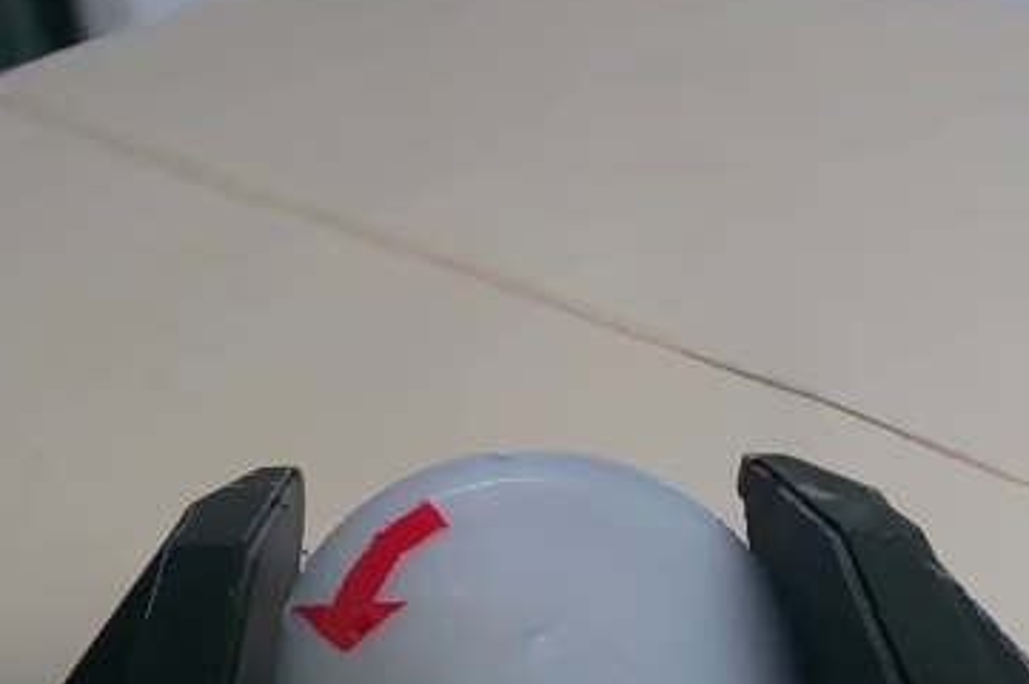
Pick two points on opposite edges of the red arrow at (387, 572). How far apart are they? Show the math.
Physical size ≈ 1.7 cm
Opposite edges: (320, 632), (443, 522)
Size in the image = √((443 − 320)² + (632 − 522)²) = 165 px
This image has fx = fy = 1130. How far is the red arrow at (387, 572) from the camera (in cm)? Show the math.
Distance from the camera = focal length × physical size / size in the image = 1130 × 1.7 / 165 = 11.6 cm
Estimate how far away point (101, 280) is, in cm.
59.3
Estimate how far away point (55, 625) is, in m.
0.396
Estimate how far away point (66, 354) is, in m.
0.534
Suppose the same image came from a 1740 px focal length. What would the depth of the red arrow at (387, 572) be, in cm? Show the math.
Distance from the camera = focal length × physical size / size in the image = 1740 × 1.7 / 165 = 17.9 cm
